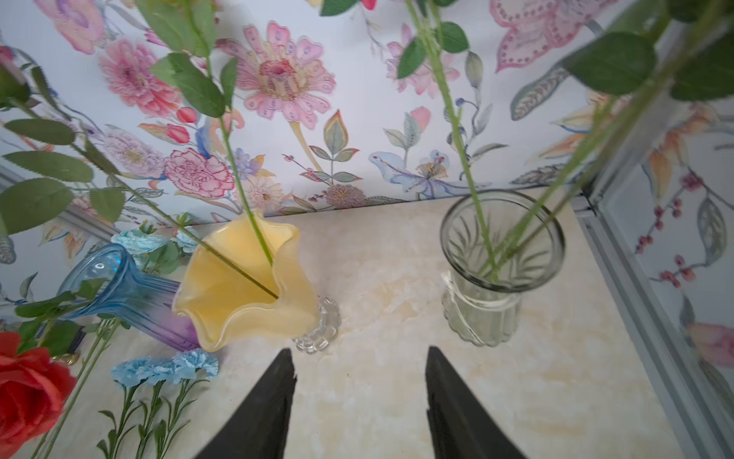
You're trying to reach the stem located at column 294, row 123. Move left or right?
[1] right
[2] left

2

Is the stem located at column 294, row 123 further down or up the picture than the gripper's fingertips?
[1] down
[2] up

2

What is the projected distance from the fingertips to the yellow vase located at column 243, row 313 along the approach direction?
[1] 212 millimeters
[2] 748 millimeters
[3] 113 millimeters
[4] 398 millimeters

3

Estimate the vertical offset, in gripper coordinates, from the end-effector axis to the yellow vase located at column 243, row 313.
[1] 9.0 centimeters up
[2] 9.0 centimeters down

2

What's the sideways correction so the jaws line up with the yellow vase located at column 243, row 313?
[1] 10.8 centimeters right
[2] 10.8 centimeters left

2

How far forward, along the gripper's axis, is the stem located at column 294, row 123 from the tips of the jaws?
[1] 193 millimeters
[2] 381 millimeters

2

